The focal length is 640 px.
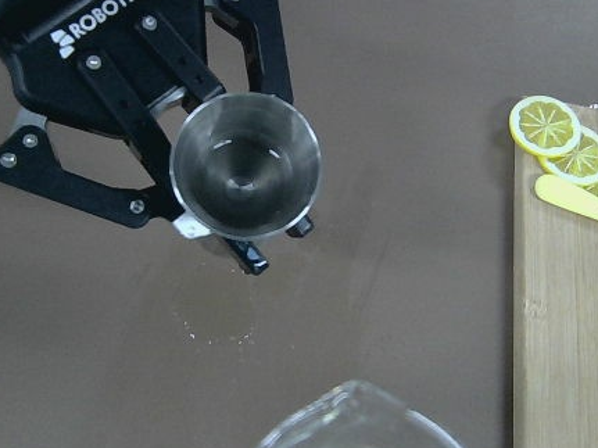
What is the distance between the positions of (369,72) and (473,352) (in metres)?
0.247

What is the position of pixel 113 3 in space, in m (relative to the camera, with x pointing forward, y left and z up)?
(0.241, 0.071, 0.084)

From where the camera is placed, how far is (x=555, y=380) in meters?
0.462

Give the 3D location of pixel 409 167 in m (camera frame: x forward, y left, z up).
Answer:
(0.525, -0.091, 0.047)

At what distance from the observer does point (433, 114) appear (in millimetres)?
545

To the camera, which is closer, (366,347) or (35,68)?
(35,68)

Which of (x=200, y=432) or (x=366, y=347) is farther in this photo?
(x=366, y=347)

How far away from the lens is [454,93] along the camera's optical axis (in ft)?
1.819

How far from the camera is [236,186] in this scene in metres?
0.234

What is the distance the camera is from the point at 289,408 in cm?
45.1

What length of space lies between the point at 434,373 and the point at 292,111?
1.041ft

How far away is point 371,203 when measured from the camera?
51.0cm

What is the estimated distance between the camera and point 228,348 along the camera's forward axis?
460 mm

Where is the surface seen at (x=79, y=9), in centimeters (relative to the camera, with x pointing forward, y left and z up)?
(23.8, 8.2, 8.1)

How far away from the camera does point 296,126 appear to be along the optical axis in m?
0.211

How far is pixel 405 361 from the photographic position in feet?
1.547

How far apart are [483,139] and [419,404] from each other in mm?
226

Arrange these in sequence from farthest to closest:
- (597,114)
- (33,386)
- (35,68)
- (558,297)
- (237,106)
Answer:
(597,114)
(558,297)
(33,386)
(35,68)
(237,106)

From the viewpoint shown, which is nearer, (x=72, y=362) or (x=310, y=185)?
(x=310, y=185)

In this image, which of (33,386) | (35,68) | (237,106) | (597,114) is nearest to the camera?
(237,106)

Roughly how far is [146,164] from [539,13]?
484 millimetres

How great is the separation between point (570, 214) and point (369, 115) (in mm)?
178

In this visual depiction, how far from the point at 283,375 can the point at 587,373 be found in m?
0.218
